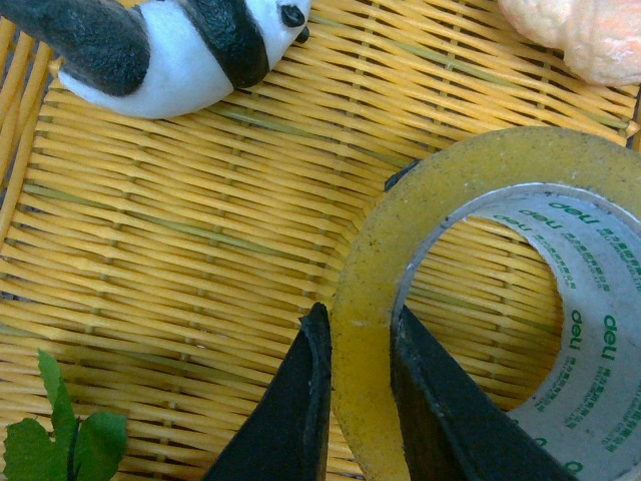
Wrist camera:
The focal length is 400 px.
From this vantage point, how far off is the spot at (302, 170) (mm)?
Somewhere near 144 mm.
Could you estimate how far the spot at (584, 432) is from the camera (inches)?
The depth is 4.7 in.
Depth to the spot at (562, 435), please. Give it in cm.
Maybe 12.4 cm.
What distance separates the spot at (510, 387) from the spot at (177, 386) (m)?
~0.119 m
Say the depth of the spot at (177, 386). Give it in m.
I'd estimate 0.137 m.
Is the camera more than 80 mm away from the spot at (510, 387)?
yes
